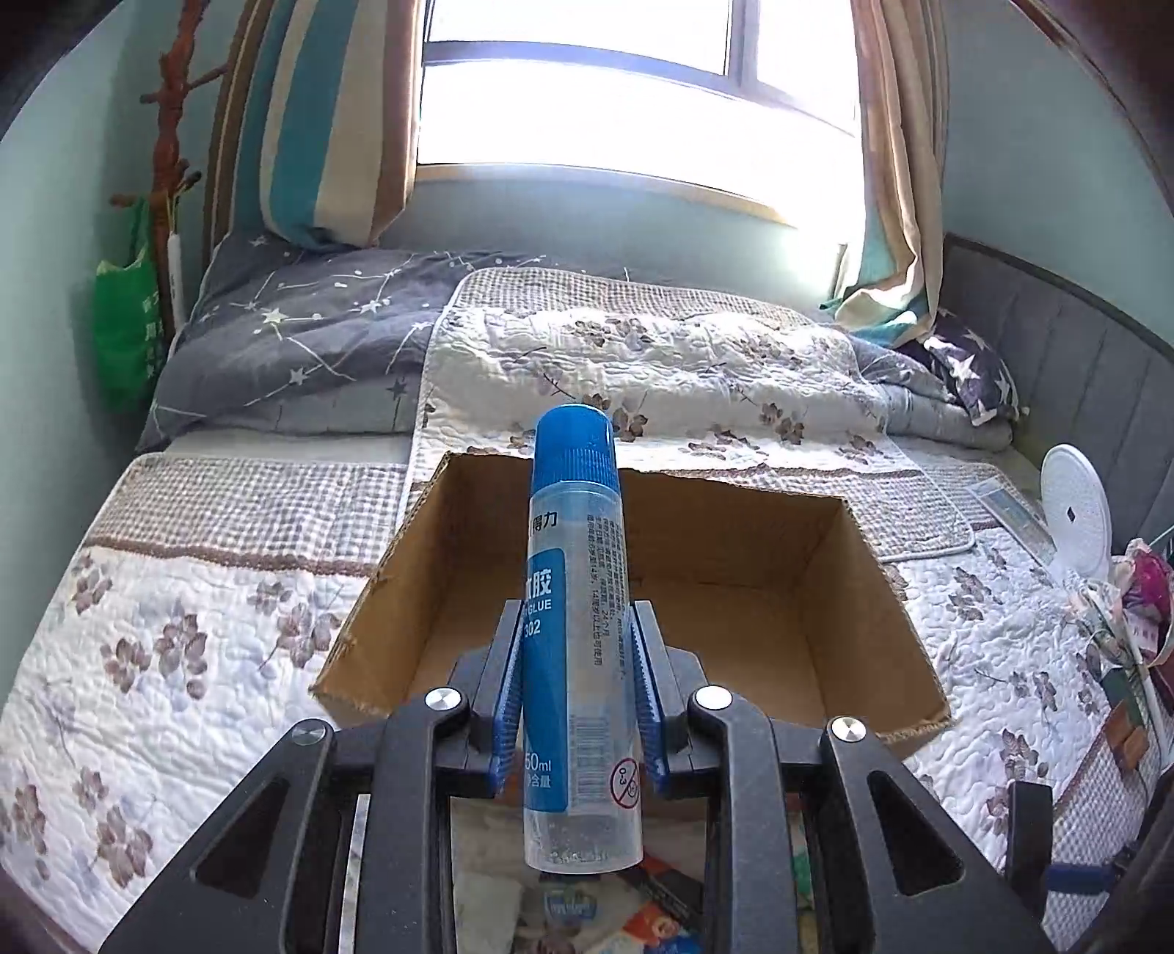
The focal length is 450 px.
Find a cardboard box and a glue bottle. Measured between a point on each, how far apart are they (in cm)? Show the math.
Cardboard box: pixel (768, 584), depth ≈ 40.1 cm
Glue bottle: pixel (580, 780), depth ≈ 8.5 cm
Gap in the image plane ≈ 18.6 cm
Depth gap = 40.1 − 8.5 = 31.6 cm
Straight-line distance = √(gap in the image plane² + depth gap²) = √(18.6² + 31.6²) = 36.7 cm
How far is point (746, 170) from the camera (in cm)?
96.0
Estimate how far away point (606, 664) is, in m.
0.099
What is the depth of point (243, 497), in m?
0.440
